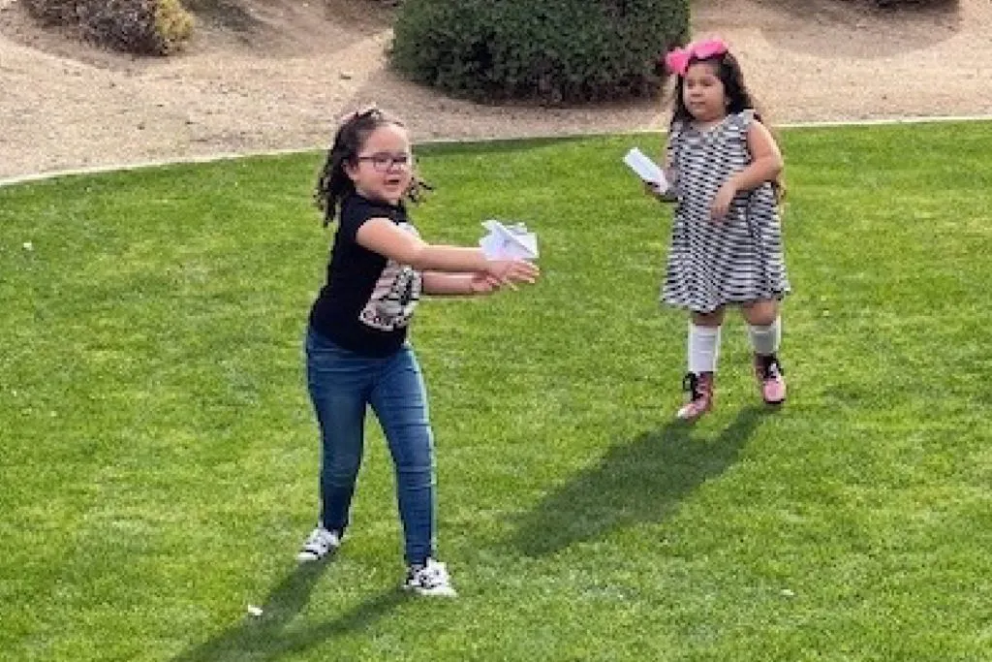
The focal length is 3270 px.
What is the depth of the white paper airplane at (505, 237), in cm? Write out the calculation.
Edges: (478, 242), (538, 249)
Real size ≈ 15.9 cm
Size in the image = sqrt((538 - 478)^2 + (249 - 242)^2) = 60 px
Depth = focal length * real size / size in the image = 3270 * 15.9 / 60 = 866.5 cm
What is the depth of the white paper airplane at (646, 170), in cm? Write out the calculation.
Edges: (626, 152), (668, 188)
Real size ≈ 19.6 cm
Size in the image = sqrt((668 - 626)^2 + (188 - 152)^2) = 55 px
Depth = focal length * real size / size in the image = 3270 * 19.6 / 55 = 1165.3 cm
